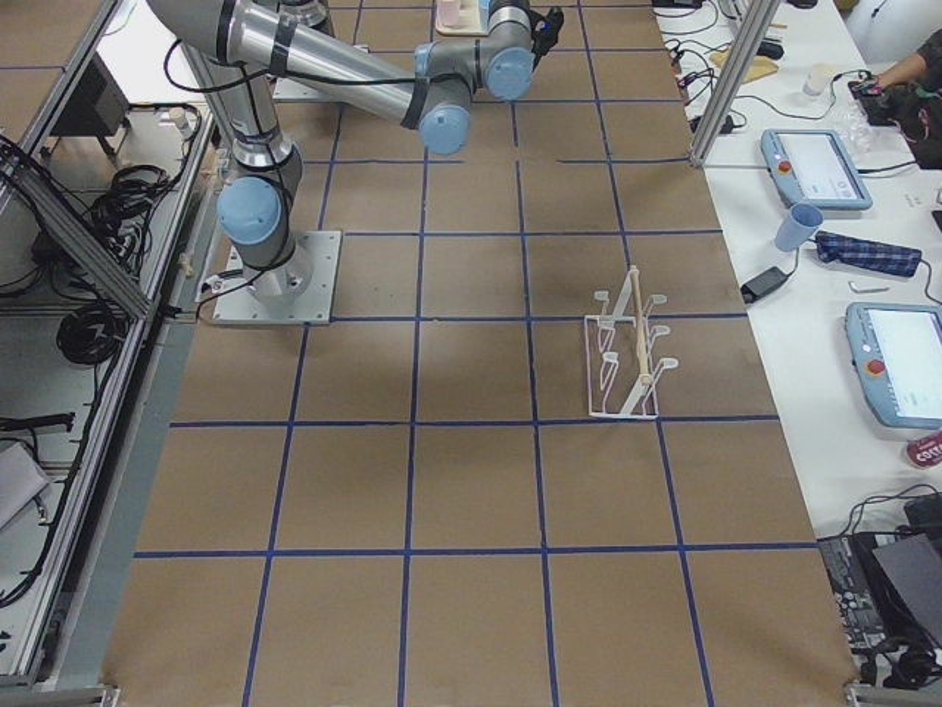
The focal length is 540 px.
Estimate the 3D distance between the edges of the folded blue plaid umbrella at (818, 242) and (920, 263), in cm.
24.2
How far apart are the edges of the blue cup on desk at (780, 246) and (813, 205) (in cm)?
12.2
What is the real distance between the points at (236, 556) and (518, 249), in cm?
85.4
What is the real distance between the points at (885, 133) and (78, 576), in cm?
277.1
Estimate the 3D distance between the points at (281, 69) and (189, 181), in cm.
182.7
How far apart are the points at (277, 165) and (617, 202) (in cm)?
79.3
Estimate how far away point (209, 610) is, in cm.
90.2
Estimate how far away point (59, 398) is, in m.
1.807
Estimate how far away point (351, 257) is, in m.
1.265
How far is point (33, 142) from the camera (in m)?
1.457
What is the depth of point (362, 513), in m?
0.978
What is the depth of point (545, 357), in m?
1.135
